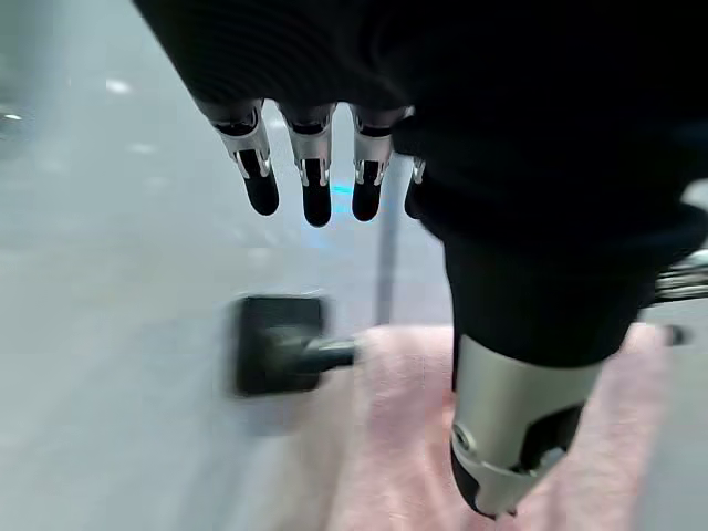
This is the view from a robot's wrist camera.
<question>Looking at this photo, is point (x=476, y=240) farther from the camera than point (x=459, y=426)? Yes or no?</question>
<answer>no</answer>
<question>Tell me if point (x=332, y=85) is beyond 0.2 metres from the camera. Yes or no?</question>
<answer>no</answer>
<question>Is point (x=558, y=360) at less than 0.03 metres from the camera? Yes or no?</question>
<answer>no</answer>
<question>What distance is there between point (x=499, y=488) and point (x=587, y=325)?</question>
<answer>Approximately 0.057 metres.</answer>
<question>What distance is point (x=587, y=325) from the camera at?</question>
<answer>Maybe 0.065 metres.</answer>
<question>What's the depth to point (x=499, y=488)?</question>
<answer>0.095 metres or so.</answer>
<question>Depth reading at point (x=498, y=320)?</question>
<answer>It's about 0.072 metres away.</answer>
